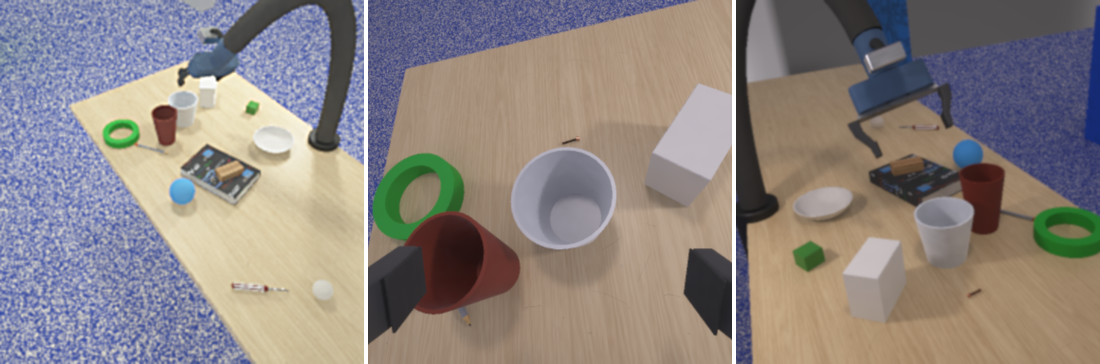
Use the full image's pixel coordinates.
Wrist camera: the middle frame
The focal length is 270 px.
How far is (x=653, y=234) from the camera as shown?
0.888 feet

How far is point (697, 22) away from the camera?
356 millimetres

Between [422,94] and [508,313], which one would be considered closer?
[508,313]

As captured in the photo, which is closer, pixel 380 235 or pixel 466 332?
pixel 466 332

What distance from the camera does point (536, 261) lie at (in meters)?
0.289

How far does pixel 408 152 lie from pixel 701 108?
0.373m

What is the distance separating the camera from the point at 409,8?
1715 mm

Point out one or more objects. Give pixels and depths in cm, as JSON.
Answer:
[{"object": "cup", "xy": [563, 198], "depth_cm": 30.4}, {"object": "box", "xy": [696, 143], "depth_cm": 21.9}]

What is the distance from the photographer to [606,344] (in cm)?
24.6

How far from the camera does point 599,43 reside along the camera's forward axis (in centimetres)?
38.2

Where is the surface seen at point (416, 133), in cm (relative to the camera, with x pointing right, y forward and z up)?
(-19.7, 40.0, 7.3)

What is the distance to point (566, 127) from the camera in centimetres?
34.3

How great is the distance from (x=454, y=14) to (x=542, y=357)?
1.845 meters

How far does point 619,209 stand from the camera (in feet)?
0.947

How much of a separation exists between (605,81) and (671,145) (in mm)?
171

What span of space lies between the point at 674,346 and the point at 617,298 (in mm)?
61

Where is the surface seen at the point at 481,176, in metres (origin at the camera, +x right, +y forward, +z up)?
(-0.088, 0.345, 0.007)

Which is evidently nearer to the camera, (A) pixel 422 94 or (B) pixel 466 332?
(B) pixel 466 332
